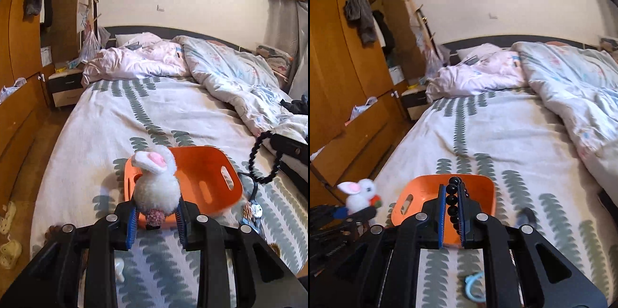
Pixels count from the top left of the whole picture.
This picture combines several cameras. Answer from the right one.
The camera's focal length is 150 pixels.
1. Depth to point x=345, y=128, please. Give it in inches. A rough figure will do. Tell me briefly.
Close to 28 in.
2. Depth to point x=460, y=43, please. Give it in inches. A rough figure will do. Tell me briefly.
Close to 51 in.
3. Depth to point x=573, y=112, please. Give it in inches. A rough figure will do. Tell me briefly.
Close to 15 in.
4. Depth to point x=509, y=73, please. Give it in inches. A rough figure will do. Tell me briefly.
Close to 34 in.
5. Depth to point x=339, y=111, please. Give it in inches. A rough figure will do. Tell me briefly.
Close to 32 in.
6. Depth to point x=478, y=112, please. Give it in inches. A rough figure will do. Tell me briefly.
Close to 27 in.
7. How far does the camera sit from point x=418, y=200? Give it in inches. A rough figure will do. Tell me briefly.
Roughly 14 in.
8. How much is the distance from point x=460, y=43 to point x=509, y=73? Give it in inches. A rough figure will do. Answer in a sentence.
The distance is about 33 in.
